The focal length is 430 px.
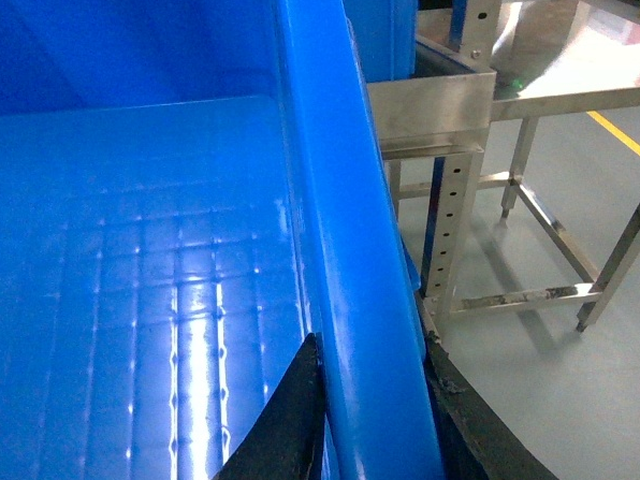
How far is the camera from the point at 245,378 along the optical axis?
0.217 m

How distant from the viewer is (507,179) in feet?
5.098

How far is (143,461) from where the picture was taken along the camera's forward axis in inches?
7.90

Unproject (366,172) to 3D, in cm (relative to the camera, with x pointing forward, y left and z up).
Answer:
(8.7, -0.9, 1.4)

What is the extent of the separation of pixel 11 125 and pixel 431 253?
2.617 feet

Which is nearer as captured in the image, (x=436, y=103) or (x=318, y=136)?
(x=318, y=136)

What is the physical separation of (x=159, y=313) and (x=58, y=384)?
58mm

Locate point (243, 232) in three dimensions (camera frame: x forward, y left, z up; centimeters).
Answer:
(25.4, 4.5, 0.4)

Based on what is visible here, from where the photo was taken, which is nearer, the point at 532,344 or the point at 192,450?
the point at 192,450

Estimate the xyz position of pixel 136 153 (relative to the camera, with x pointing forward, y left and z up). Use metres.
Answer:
(0.277, 0.116, 0.055)

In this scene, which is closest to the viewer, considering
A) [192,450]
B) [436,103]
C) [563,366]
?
[192,450]

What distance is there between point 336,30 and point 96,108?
0.247 meters

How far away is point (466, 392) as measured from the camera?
0.074m

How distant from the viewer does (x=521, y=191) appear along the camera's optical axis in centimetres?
155.8

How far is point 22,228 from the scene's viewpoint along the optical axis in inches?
10.05

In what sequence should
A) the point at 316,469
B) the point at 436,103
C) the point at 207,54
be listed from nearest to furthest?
the point at 316,469 < the point at 207,54 < the point at 436,103

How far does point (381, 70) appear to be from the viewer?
521 millimetres

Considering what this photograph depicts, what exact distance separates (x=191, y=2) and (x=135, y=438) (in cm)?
22.7

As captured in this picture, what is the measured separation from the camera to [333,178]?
3.42 inches

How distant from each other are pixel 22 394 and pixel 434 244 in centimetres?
81.1

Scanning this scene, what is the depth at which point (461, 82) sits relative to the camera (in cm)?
52.4

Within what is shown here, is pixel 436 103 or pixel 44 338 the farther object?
pixel 436 103

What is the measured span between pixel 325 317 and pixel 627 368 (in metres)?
1.424
